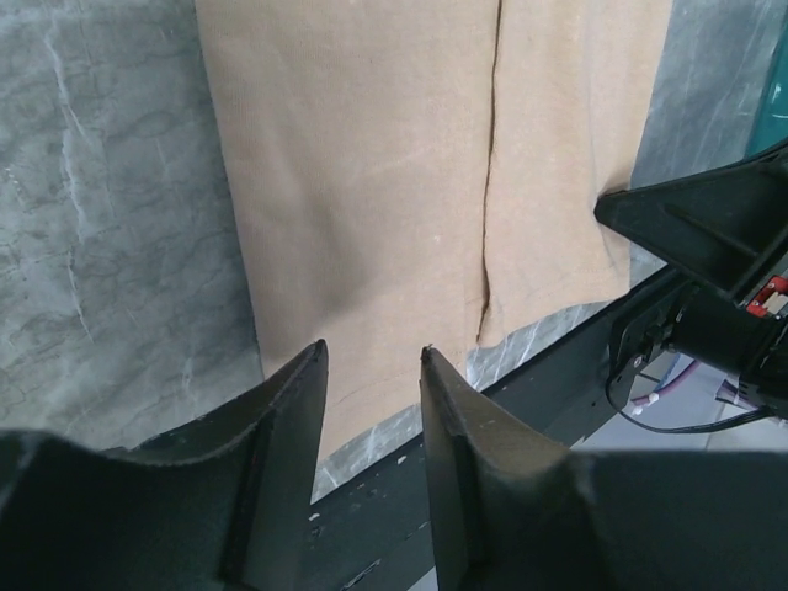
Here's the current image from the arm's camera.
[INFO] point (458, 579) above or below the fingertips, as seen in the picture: Below.
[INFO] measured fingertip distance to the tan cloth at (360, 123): 8 cm.
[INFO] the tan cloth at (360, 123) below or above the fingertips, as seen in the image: Above.
